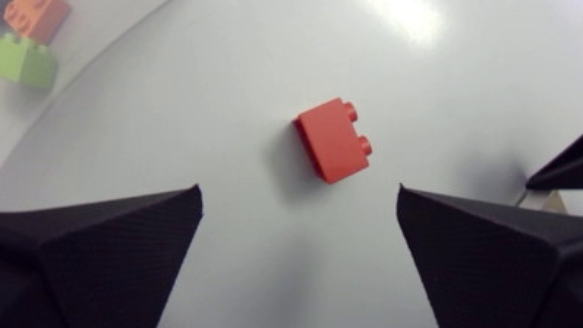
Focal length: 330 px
**Question:** Compute the depth of pixel x=532, y=139 in camera coordinates.
**Answer:** About 175 millimetres from the camera.

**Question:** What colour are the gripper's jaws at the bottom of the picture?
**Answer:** Black

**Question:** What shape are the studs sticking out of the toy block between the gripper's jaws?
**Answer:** Short round cylinders

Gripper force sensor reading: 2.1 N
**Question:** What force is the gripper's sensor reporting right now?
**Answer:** The gripper's force sensor is reporting 2.1 N.

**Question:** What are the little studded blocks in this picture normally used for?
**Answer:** They are toy bricks that are snapped together to build things.

**Question:** Looking at this photo, what's the depth of the red brick at x=334, y=142?
**Answer:** 133 millimetres, roughly.

